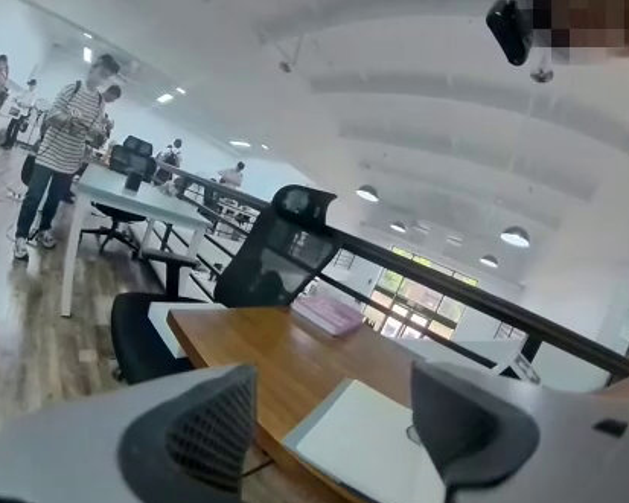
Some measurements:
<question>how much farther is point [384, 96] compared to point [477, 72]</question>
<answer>1.27 m.</answer>
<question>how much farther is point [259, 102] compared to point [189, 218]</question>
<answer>2.41 m.</answer>
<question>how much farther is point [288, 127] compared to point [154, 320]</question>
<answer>3.74 m.</answer>
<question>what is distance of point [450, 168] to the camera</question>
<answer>4.27 m.</answer>
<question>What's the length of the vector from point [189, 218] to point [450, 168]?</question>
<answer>4.95 m.</answer>
